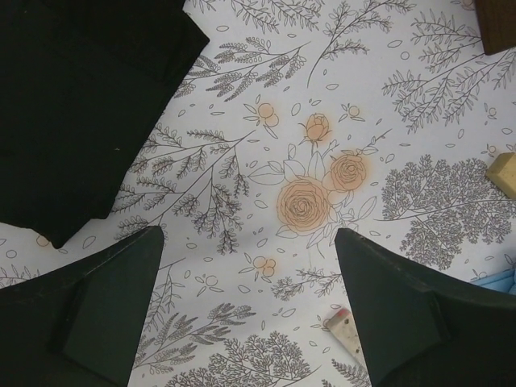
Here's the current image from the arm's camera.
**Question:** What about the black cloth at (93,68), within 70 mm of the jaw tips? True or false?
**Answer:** false

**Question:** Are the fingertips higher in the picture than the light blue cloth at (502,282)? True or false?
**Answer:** True.

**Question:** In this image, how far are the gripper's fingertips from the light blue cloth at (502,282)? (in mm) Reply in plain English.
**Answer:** That's about 229 mm.

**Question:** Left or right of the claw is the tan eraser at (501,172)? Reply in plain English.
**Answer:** From what I can see, right.

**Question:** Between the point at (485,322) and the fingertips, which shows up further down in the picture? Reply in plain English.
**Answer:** The point at (485,322) is further down in the picture.

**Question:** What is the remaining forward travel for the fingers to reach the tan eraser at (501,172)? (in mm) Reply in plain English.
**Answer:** 80 mm from the fingertips.

